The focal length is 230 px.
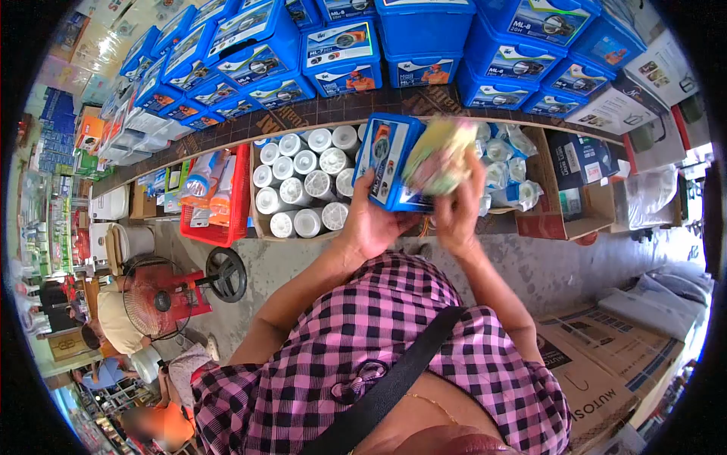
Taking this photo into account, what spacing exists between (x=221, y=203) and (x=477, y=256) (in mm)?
648

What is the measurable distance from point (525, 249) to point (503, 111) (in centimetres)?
131.5

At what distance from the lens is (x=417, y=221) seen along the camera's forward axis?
0.365 metres

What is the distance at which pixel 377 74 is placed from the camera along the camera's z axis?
0.321 meters

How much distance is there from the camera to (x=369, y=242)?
0.330 meters

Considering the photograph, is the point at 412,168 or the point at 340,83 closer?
the point at 412,168

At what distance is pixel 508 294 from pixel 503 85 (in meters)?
0.333

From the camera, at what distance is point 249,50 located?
0.220 metres

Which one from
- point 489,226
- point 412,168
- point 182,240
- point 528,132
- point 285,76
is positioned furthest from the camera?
point 182,240

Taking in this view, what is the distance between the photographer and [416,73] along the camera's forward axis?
12.40 inches

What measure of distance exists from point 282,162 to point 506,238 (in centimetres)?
133.1

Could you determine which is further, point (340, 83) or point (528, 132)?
point (528, 132)

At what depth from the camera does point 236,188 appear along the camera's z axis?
1.972 ft

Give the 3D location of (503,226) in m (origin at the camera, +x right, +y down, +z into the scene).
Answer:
(0.839, 0.030, 1.252)

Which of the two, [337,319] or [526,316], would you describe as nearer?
[337,319]

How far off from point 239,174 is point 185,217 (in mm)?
311

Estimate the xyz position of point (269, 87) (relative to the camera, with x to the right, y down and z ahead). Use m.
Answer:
(-0.161, -0.222, 0.316)

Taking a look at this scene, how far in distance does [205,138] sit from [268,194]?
0.254m

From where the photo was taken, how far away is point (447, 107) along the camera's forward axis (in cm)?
34.9

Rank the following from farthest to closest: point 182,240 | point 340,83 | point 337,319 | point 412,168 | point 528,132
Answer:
1. point 182,240
2. point 528,132
3. point 340,83
4. point 412,168
5. point 337,319

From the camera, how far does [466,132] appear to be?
23.4 centimetres

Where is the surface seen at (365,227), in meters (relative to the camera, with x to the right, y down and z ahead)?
(-0.002, 0.009, 0.318)

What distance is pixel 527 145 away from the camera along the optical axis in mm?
481
